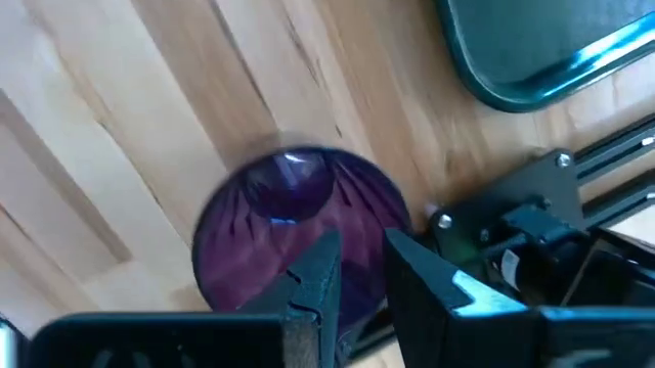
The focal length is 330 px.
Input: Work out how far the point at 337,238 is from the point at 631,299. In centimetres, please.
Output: Roughly 14.1 centimetres.
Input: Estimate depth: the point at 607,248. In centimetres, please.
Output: The point at 607,248 sits about 17.2 centimetres away.
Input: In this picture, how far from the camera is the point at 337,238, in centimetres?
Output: Close to 9.6 centimetres.
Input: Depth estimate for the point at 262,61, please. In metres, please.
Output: I'd say 0.216 metres.
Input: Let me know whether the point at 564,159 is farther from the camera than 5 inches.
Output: yes
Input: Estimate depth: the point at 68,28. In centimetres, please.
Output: That's 18.8 centimetres.
